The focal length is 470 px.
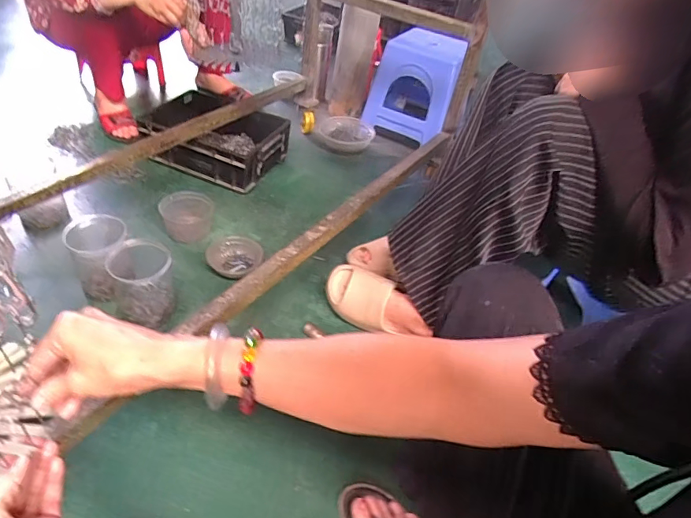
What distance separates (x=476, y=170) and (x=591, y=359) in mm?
477

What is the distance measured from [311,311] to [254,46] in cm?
61.6

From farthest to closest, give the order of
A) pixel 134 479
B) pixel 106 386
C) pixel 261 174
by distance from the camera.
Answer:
1. pixel 261 174
2. pixel 134 479
3. pixel 106 386

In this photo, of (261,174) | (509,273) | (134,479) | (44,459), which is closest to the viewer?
(44,459)

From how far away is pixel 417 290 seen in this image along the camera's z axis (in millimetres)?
821

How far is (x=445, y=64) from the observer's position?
52.50 inches

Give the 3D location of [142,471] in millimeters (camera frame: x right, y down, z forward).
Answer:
(-285, 299, 637)

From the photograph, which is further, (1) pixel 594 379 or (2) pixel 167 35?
(2) pixel 167 35

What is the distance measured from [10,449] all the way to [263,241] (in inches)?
29.20

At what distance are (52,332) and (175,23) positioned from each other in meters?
0.908

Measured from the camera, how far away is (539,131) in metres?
0.628

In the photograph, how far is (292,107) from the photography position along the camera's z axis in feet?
4.776

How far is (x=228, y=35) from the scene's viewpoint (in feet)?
3.283

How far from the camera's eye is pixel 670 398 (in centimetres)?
23.4

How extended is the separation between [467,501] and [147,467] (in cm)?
44.3

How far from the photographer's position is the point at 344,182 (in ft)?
4.374

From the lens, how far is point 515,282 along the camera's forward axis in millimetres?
496

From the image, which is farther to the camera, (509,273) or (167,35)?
(167,35)

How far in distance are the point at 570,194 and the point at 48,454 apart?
26.31 inches

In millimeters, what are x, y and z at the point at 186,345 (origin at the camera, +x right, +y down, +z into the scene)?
(-119, 64, 341)

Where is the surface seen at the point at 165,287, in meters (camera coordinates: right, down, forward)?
(-0.345, 0.055, 0.870)

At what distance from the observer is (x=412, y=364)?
34.4 cm

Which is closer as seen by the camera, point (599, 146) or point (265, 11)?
point (599, 146)
